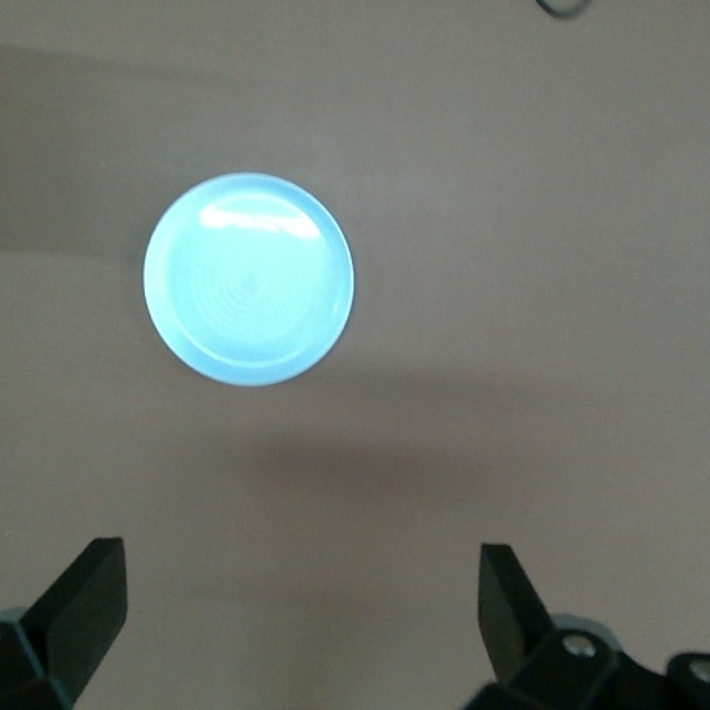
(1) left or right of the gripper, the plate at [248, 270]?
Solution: I'd say left.
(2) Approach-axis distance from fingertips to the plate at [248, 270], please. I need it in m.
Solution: Approximately 0.393 meters.
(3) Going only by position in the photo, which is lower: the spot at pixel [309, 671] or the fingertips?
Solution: In the photo, the spot at pixel [309, 671] appears lower than the fingertips.
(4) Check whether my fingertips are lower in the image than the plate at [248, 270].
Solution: Yes.
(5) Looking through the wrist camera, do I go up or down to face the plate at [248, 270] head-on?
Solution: Up, toward the plate at [248, 270].
